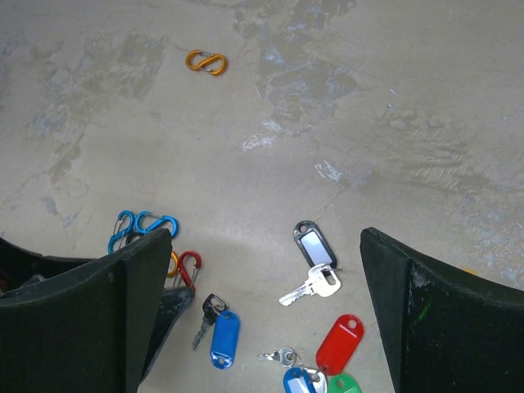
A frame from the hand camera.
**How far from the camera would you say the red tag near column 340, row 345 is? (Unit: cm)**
24.1 cm

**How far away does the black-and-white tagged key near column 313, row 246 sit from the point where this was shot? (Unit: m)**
0.263 m

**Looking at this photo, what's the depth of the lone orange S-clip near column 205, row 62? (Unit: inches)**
13.3 in

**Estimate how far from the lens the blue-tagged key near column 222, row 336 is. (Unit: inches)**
10.8 in

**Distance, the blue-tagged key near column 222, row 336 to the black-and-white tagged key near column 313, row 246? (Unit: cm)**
11.0 cm

